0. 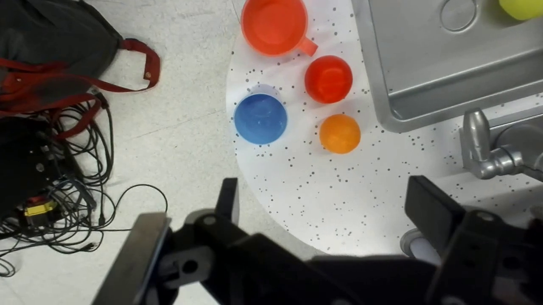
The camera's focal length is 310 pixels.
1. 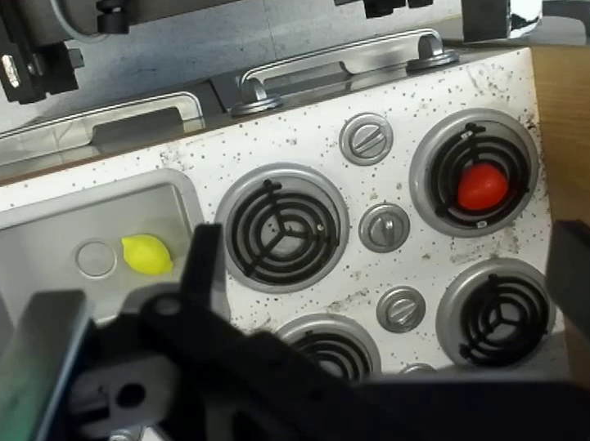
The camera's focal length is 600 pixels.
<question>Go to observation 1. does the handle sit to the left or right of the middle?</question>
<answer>left</answer>
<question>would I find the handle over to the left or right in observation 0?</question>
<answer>right</answer>
